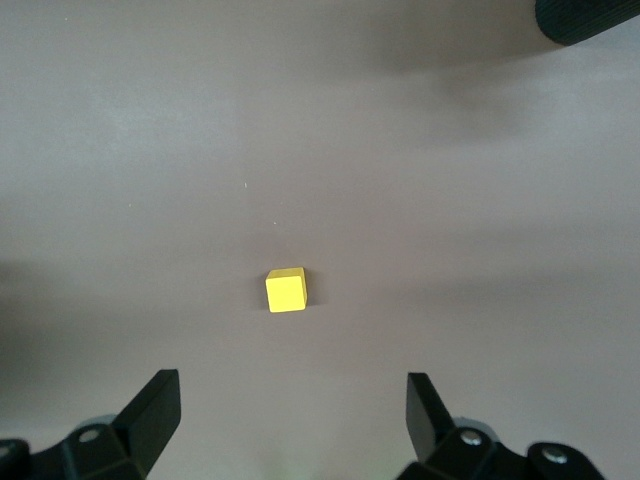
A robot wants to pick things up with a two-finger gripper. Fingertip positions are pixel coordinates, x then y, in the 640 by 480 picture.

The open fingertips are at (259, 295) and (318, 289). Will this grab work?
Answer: Yes

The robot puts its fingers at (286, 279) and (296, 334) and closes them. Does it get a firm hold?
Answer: No

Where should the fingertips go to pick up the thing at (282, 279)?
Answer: [[264, 289], [311, 285]]

